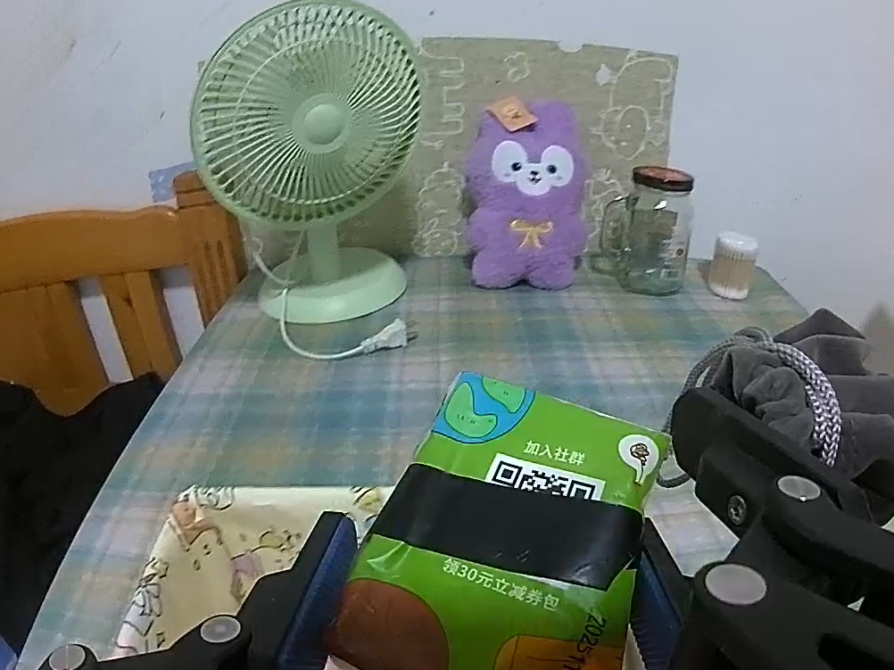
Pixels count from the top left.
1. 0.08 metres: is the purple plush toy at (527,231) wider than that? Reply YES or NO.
YES
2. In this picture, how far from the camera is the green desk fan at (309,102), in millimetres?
396 millimetres
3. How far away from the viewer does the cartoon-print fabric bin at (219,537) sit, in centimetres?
22.7 centimetres
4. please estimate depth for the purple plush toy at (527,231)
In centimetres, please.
58.2 centimetres
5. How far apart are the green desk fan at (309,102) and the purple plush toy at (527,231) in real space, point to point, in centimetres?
27.6 centimetres
